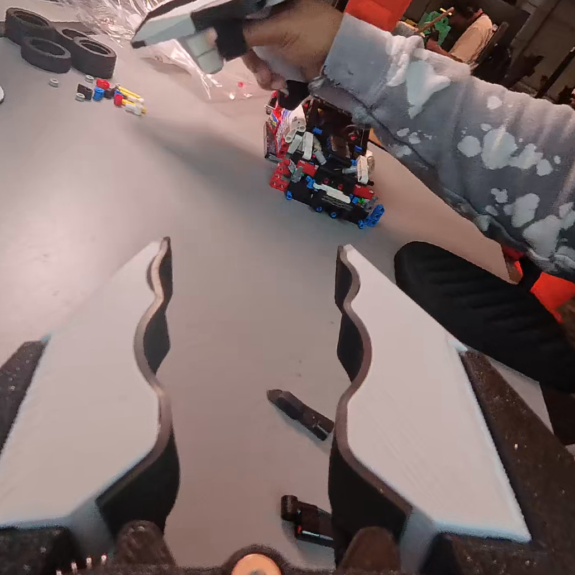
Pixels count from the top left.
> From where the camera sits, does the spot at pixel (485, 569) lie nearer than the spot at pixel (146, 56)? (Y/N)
Y
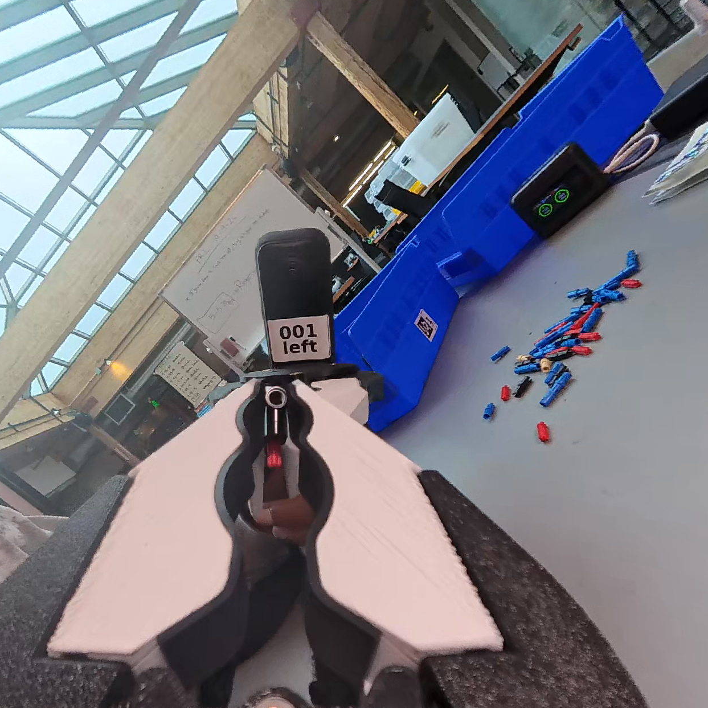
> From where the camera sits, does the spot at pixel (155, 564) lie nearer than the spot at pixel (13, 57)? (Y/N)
Y
